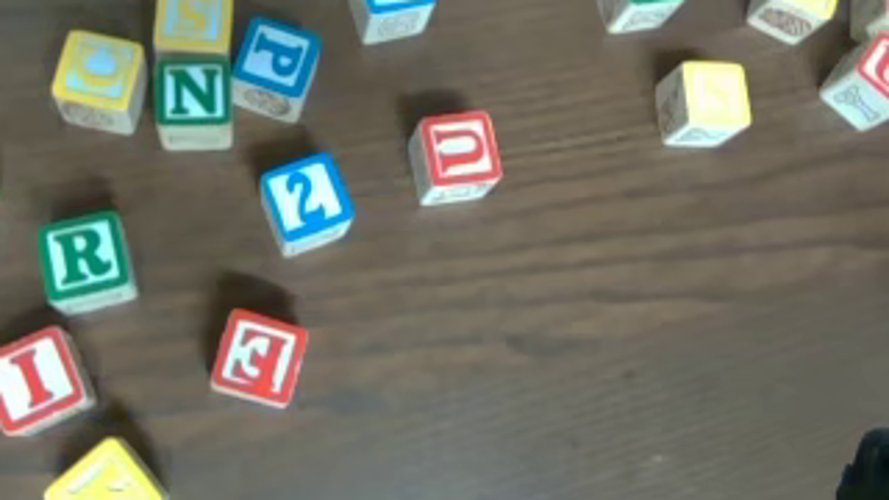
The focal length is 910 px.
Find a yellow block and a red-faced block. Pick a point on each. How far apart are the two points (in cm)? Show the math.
Yellow block: pixel (106, 495), depth ≈ 31.2 cm
Red-faced block: pixel (34, 373), depth ≈ 31.9 cm
Gap in the image plane ≈ 4.9 cm
Depth gap = 31.9 - 31.2 = 0.7 cm
Straight-line distance = sqrt(gap in the image plane^2 + depth gap^2) = sqrt(4.9^2 + 0.7^2) = 4.9 cm
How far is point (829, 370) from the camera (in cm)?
40.4
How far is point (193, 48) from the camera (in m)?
0.366
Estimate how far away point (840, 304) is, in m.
0.415
